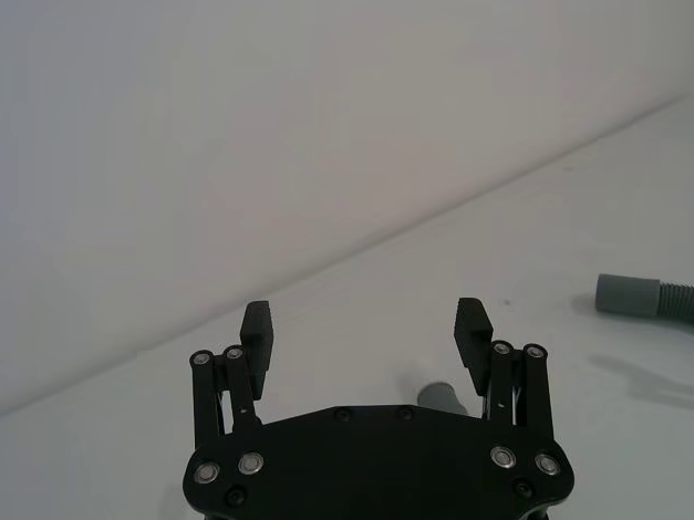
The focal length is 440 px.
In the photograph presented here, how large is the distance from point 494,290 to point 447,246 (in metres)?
0.083

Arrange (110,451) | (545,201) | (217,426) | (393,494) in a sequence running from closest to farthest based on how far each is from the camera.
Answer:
(393,494) < (217,426) < (110,451) < (545,201)

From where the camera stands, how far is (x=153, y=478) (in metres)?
0.247

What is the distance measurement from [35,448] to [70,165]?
0.183 metres

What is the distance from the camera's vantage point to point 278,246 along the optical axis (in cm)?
39.6

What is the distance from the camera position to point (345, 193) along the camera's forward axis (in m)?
0.416

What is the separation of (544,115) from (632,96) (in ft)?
0.647

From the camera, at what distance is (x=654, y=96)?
2.172ft

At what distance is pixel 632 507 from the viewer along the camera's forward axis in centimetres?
21.0

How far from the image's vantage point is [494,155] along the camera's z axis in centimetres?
52.1

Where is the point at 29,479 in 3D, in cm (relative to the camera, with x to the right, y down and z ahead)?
(-18.8, 13.0, 25.5)

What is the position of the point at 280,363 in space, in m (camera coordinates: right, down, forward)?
(-0.049, 0.076, 0.319)

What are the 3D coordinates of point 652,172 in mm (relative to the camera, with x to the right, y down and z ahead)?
(378, -109, 532)

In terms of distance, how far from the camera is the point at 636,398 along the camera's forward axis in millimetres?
262

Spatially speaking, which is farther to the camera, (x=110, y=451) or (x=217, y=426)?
(x=110, y=451)

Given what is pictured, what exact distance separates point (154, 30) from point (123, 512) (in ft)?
0.939

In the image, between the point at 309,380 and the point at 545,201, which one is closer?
the point at 309,380

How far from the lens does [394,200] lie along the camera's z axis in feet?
1.499

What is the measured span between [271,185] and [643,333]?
1.000ft

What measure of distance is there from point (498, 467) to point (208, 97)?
0.303 meters

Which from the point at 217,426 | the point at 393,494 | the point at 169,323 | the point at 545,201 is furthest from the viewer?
the point at 545,201

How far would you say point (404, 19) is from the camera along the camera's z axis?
1.234 feet

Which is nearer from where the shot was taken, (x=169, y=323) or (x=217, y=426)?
(x=217, y=426)
